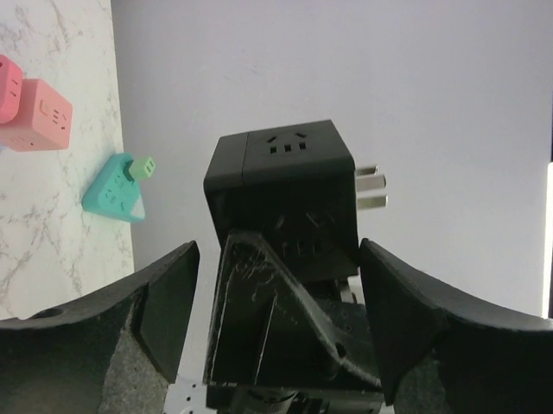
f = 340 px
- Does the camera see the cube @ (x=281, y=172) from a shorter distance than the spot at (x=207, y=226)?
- yes
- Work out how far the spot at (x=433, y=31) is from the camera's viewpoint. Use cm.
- around 71.5 cm
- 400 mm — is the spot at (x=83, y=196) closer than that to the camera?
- no
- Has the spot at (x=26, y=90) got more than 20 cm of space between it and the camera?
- yes
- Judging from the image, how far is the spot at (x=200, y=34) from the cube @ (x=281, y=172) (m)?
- around 0.732 m
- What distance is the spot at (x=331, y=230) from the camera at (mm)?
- around 141 mm
